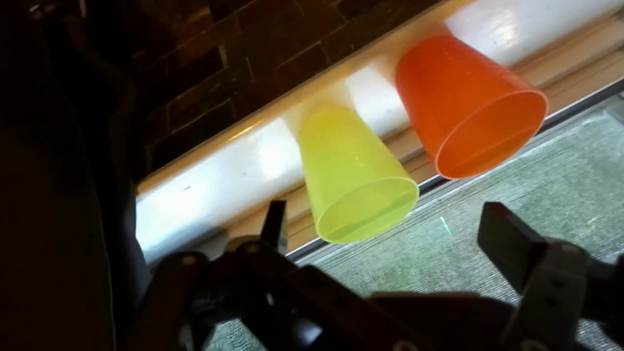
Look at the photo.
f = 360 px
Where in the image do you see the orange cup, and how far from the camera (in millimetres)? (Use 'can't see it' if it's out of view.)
(451, 90), 223 millimetres
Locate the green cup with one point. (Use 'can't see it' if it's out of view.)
(349, 165)
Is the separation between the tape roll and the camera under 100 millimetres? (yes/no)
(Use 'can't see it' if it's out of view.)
can't see it
